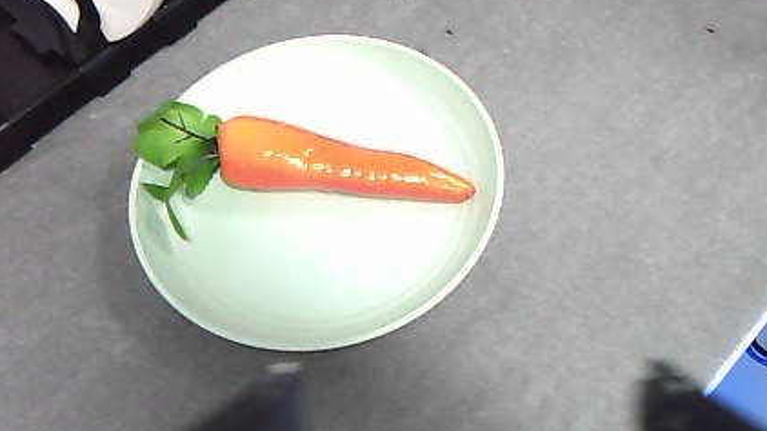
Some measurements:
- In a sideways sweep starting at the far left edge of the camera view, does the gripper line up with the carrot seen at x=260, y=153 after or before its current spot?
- Before.
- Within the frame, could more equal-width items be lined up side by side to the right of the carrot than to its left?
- Yes.
